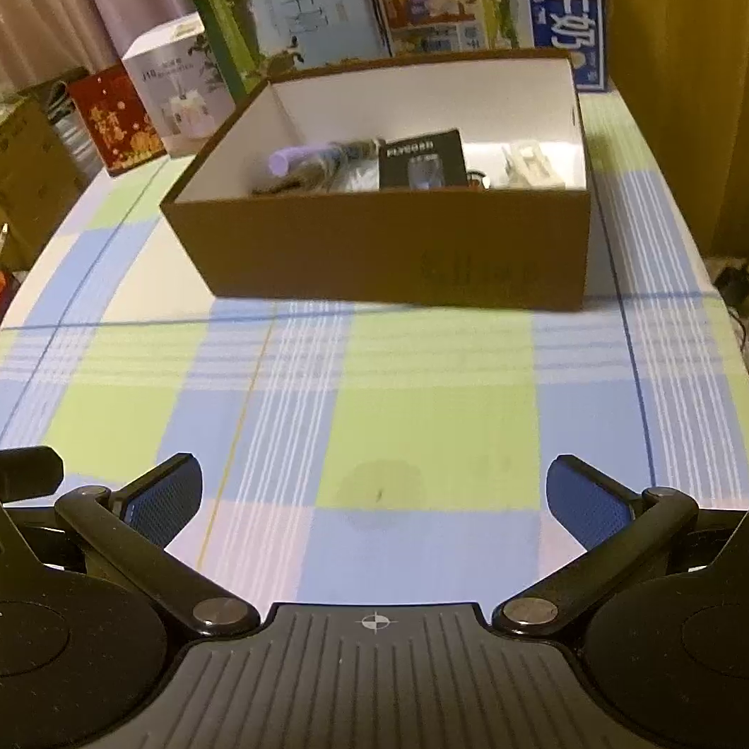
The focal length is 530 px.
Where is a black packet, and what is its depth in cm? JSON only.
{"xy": [425, 163], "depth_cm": 45.4}
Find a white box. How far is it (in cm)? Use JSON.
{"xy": [169, 64], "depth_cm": 59.4}
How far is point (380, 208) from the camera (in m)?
0.360
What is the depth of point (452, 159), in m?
0.449
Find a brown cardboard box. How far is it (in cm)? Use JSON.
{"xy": [448, 246], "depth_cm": 37.4}
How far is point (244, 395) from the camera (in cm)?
41.8
